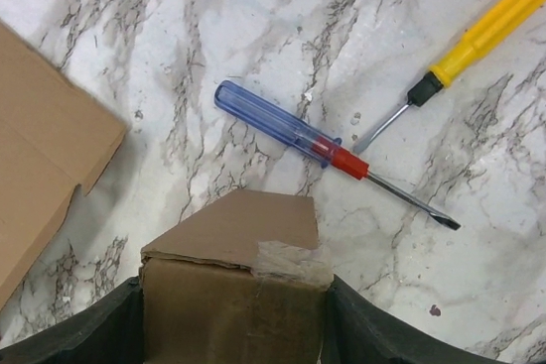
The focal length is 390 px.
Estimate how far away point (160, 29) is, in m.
0.29
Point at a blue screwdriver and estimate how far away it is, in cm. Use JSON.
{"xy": [236, 100], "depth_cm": 27.4}
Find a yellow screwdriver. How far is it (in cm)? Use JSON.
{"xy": [499, 24], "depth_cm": 23.3}
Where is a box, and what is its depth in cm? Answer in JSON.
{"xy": [236, 279], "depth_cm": 12.3}
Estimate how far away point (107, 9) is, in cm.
29.5
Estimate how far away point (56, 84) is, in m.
0.31
